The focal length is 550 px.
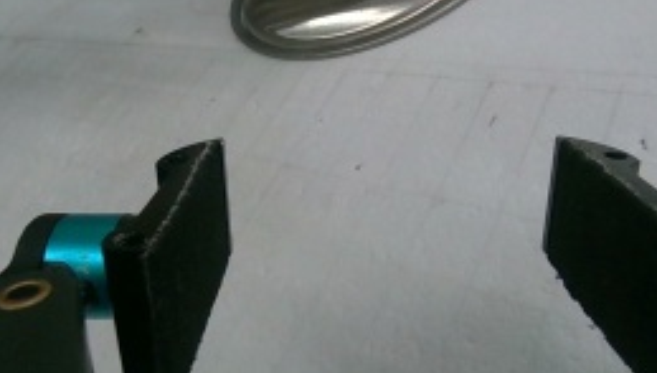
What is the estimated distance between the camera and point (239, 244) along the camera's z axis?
180mm

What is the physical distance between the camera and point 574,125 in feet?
0.516

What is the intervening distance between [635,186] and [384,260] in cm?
8.6

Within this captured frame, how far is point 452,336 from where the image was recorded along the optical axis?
0.135 meters

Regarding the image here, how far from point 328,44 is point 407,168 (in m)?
0.077

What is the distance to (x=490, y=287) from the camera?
0.138 metres

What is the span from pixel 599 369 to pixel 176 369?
9.0cm

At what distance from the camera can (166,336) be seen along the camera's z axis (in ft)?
0.236

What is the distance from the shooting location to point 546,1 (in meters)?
0.194

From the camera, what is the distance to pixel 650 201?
0.072 m

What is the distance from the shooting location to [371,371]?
0.451ft

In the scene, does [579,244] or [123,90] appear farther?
[123,90]

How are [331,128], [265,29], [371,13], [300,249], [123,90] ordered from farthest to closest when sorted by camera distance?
[123,90], [265,29], [371,13], [331,128], [300,249]

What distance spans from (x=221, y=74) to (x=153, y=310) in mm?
192

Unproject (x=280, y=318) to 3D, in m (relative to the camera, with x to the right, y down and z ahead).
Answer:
(-0.013, 0.037, 0.156)

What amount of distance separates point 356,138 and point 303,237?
4.1 cm

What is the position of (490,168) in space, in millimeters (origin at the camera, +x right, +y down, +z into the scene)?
(47, -5, 160)

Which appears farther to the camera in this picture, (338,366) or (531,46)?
(531,46)

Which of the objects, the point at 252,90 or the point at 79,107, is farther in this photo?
the point at 79,107

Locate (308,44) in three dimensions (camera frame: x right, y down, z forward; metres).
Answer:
(-0.008, -0.060, 0.228)

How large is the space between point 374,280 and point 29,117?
234mm

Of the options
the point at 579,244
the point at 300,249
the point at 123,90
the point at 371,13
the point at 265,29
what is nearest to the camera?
the point at 579,244

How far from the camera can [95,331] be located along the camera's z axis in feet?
0.592
